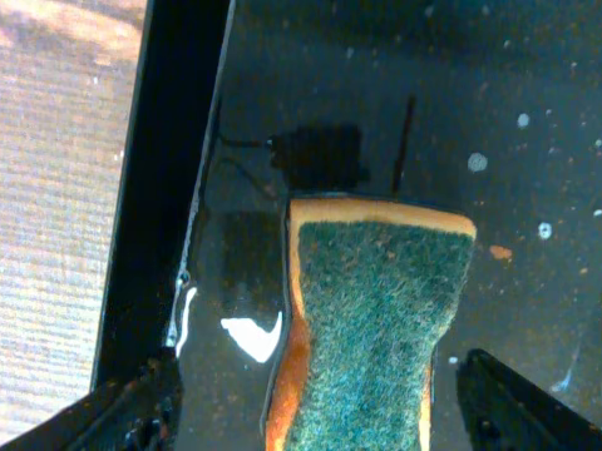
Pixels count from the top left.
Q: Camera-wise, the point at x=547, y=430 or the point at x=414, y=181, which is closer?
A: The point at x=547, y=430.
Q: how about the point at x=501, y=238, is it farther than 30 centimetres from the camera
A: Nope.
Q: Determine whether the point at x=511, y=169 or the point at x=485, y=362 is closer to the camera.
A: The point at x=485, y=362.
Q: distance from camera to the point at x=408, y=89, in centimeters?
A: 13.0 centimetres.
Q: In the actual world, the point at x=501, y=238 is how far from the point at x=245, y=316, in centimeters?
A: 9.3 centimetres.
Q: Estimate the distance between the camera and the point at x=245, y=316. [centimeters]
A: 14.4 centimetres.
